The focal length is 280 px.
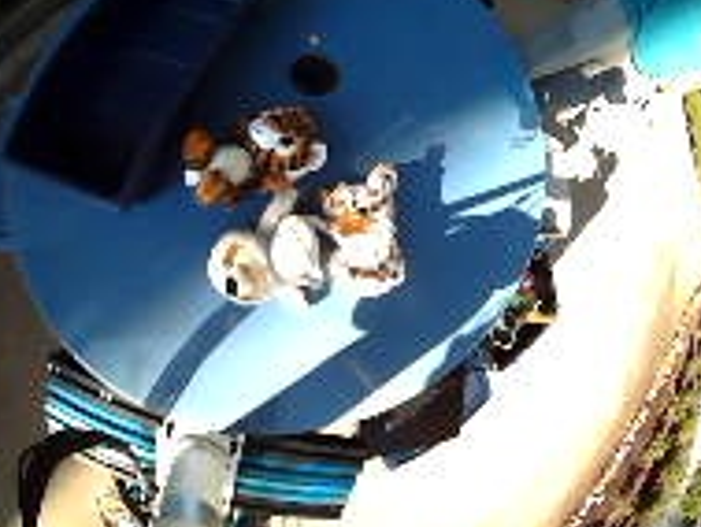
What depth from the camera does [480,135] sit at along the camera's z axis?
46.9 centimetres

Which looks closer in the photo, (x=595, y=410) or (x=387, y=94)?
(x=387, y=94)

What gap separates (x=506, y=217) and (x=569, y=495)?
3.456 m

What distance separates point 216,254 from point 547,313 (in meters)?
1.414

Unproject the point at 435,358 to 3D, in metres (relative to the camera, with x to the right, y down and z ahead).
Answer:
(0.142, 0.161, 0.445)

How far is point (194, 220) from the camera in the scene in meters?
0.338

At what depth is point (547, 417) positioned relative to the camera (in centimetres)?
161.1

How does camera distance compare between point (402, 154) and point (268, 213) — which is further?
point (402, 154)

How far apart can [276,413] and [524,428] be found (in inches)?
78.36

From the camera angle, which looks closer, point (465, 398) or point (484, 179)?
point (484, 179)

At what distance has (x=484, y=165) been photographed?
0.471m

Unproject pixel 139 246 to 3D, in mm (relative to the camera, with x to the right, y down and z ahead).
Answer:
(-276, -22, 316)

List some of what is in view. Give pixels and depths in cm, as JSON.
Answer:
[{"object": "distant blue table", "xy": [376, 98], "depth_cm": 40.7}, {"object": "round blue table", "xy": [450, 98], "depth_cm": 44.8}, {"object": "pale sunlit floor", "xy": [543, 450], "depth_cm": 160.4}]

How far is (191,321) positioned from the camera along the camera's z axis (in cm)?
33.6

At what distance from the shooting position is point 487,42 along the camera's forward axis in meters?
0.478

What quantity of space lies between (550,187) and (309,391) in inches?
39.40

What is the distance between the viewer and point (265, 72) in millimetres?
355

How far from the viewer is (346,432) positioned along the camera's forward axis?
2.739 feet
